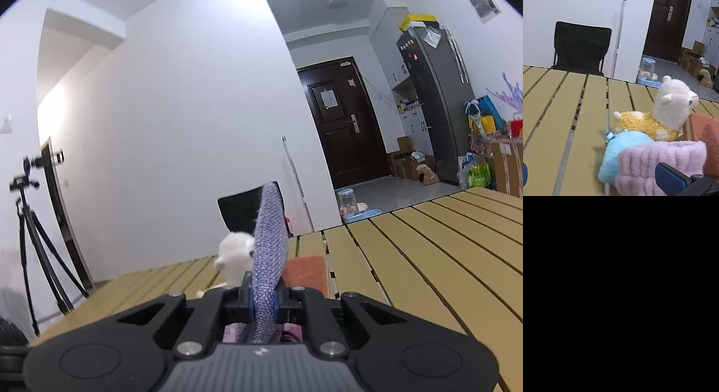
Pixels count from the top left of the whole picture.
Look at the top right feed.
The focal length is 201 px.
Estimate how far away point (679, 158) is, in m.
0.164
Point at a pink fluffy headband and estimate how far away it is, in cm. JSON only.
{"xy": [639, 169], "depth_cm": 17.6}
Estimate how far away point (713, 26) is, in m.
3.108
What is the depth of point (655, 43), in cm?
366.7
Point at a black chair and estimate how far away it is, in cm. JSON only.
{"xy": [581, 49], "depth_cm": 121.0}
